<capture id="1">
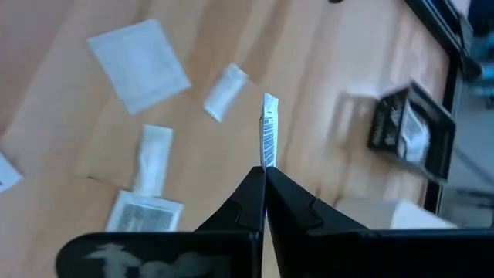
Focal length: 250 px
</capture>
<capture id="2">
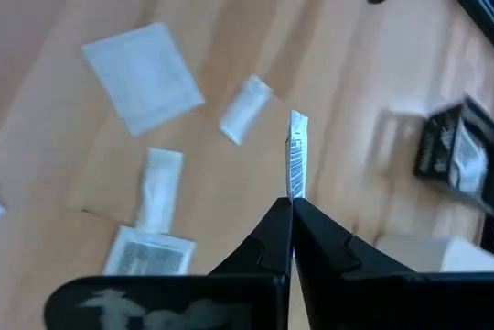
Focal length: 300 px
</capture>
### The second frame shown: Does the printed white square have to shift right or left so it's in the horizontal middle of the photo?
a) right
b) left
a)

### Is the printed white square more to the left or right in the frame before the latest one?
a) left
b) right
a)

